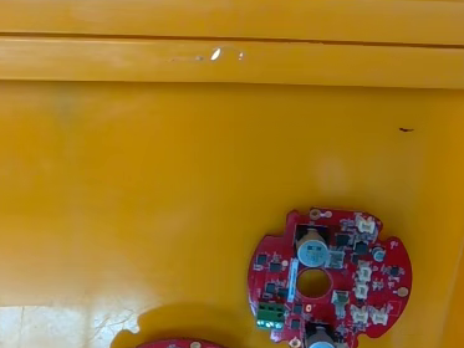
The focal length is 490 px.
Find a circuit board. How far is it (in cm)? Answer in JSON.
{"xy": [360, 281], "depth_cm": 27.2}
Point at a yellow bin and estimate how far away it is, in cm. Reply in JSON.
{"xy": [127, 44], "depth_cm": 17.1}
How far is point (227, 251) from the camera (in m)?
0.275
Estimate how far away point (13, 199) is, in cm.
25.6
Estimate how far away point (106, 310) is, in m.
0.283
